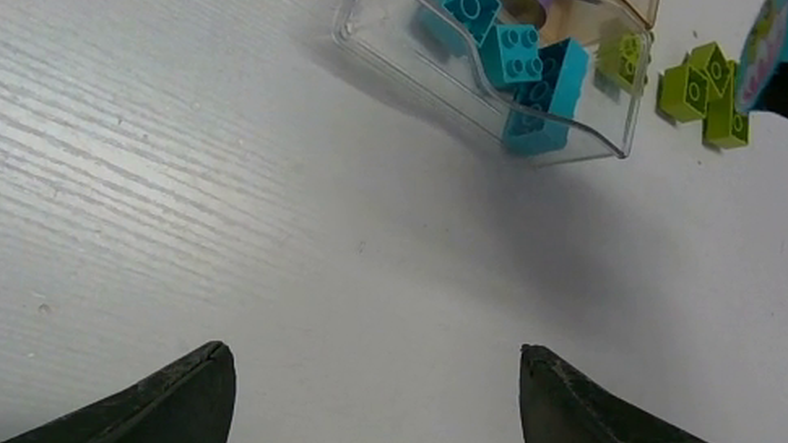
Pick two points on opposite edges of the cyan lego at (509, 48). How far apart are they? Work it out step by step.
Physical size: about 3.2 cm
Edges: (506, 25), (514, 85)
Apparent size = sqrt((514 - 506)^2 + (85 - 25)^2) = 61 px
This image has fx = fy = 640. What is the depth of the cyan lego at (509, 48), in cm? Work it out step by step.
Distance = focal length * physical size / apparent size = 640 * 3.2 / 61 = 33.6 cm
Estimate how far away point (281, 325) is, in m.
0.292
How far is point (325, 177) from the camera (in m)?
0.307
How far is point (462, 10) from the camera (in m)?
0.328
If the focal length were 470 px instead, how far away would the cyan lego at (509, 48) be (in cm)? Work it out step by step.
Distance = focal length * physical size / apparent size = 470 * 3.2 / 61 = 24.7 cm
